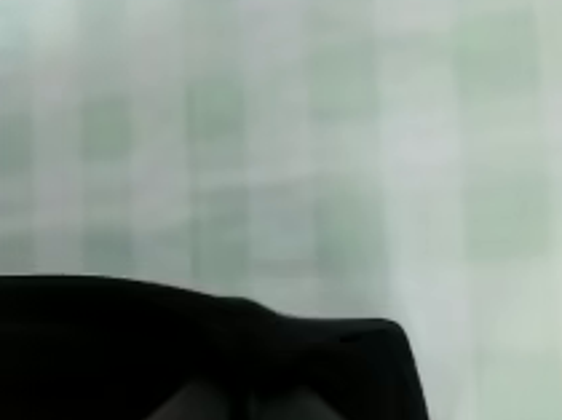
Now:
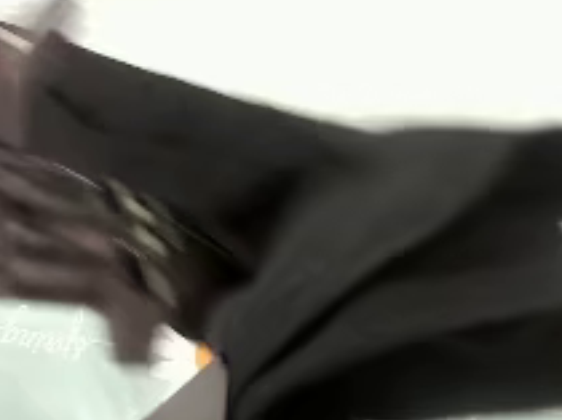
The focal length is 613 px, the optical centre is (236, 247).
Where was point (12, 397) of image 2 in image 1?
out of view
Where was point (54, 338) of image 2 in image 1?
out of view
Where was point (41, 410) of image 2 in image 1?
out of view
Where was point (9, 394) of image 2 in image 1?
out of view
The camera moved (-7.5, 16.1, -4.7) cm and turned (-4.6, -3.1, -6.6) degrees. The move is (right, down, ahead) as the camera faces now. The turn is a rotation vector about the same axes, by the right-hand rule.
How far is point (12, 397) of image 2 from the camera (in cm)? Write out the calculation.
Same point in image 1: out of view, so can't triangulate
Depth ~ 54.5 cm
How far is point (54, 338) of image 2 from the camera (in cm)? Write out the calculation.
Same point in image 1: out of view, so can't triangulate
Depth ~ 52.5 cm
